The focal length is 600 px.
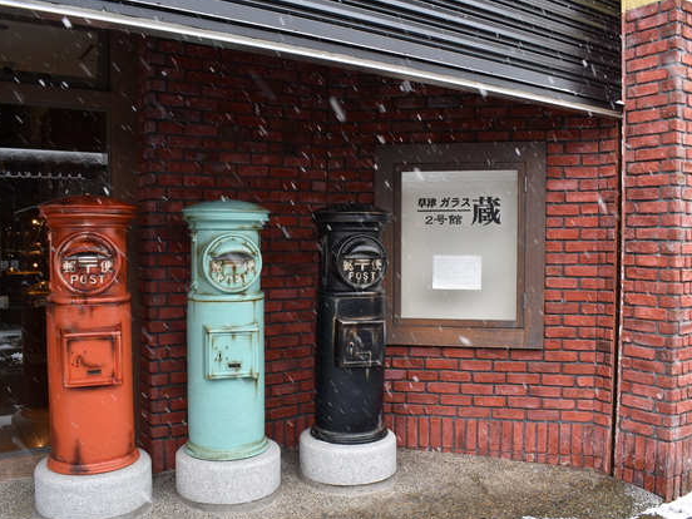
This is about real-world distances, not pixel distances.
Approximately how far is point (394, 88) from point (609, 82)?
1581 mm

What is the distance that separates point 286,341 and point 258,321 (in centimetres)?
90

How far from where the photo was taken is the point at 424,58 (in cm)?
340

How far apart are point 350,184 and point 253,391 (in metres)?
1.84

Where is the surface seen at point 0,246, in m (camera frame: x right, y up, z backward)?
(-2.70, 0.10, -4.71)

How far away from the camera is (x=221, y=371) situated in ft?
12.3

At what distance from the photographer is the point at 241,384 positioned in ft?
12.5

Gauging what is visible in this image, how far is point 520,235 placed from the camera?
15.0ft

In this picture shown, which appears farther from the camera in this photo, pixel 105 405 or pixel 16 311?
pixel 16 311

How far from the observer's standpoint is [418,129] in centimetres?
469

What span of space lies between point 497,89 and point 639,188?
1.34m

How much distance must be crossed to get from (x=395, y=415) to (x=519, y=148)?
7.51ft

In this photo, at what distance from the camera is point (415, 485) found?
163 inches

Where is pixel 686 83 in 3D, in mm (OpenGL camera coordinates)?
(2284, 1182, -4034)

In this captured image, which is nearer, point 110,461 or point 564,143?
point 110,461

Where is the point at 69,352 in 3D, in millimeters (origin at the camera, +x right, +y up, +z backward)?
(-1576, -532, -3440)

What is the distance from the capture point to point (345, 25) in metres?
3.15

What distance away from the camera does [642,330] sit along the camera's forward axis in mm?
4179

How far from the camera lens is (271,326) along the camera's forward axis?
4.61 m

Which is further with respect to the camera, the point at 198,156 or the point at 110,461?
the point at 198,156

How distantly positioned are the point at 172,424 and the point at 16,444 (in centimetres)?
133
